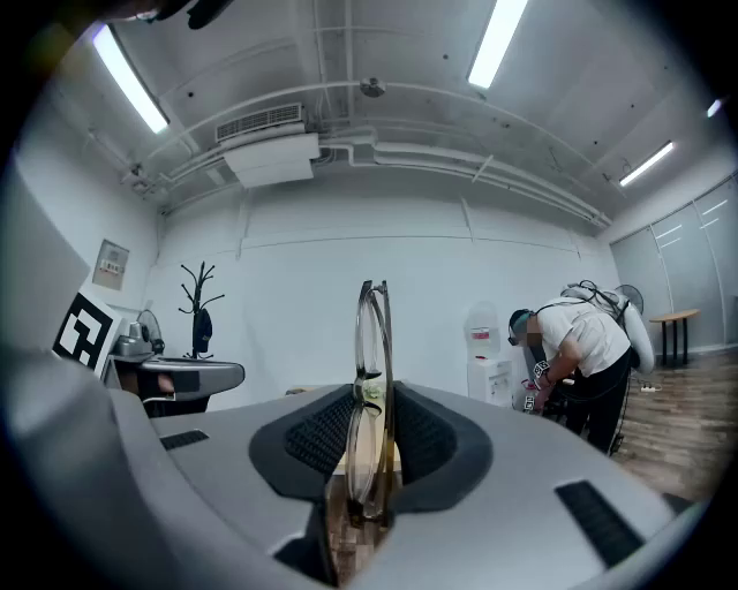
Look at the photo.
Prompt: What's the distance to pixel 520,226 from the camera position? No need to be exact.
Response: 211cm

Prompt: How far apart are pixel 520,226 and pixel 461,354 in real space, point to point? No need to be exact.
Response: 220cm

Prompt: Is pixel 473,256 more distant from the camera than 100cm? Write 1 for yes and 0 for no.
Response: 1

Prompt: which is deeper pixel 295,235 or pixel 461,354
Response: pixel 295,235

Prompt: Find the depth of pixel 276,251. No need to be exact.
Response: 193cm

